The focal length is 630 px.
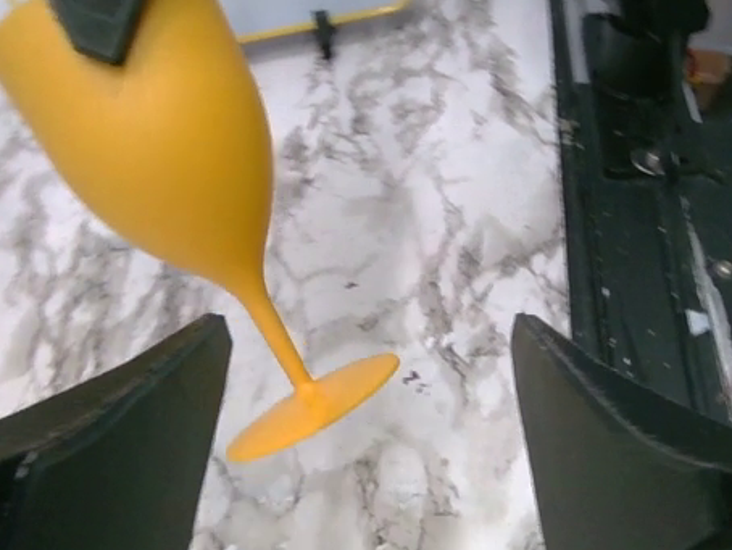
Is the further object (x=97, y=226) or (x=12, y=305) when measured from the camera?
(x=97, y=226)

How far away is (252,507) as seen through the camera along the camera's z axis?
0.34 meters

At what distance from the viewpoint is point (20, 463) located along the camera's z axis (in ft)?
0.23

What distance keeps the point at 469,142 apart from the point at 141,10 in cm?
32.0

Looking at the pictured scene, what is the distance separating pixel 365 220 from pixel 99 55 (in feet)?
0.88

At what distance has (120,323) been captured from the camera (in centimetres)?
42.8

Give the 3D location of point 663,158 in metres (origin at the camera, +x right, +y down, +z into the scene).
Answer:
(0.211, -0.082, 0.433)

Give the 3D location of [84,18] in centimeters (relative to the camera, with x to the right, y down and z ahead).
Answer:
(-8.7, -7.9, 19.5)

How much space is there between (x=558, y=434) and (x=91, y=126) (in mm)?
173

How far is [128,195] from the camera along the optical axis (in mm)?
215

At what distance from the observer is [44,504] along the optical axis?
75 mm

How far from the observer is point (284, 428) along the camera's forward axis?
0.762ft

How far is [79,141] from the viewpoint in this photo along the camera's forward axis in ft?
0.69

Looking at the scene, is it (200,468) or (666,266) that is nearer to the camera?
(200,468)

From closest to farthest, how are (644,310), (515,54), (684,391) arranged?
(684,391) → (644,310) → (515,54)

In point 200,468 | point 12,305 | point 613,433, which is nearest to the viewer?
point 613,433

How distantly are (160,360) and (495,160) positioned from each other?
0.39 m

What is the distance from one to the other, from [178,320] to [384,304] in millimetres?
137

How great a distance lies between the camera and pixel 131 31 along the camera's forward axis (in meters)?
0.20

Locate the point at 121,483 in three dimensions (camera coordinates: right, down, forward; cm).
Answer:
(-3.5, 3.0, 9.5)

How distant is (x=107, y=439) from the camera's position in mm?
90

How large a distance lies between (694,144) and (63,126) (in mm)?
411
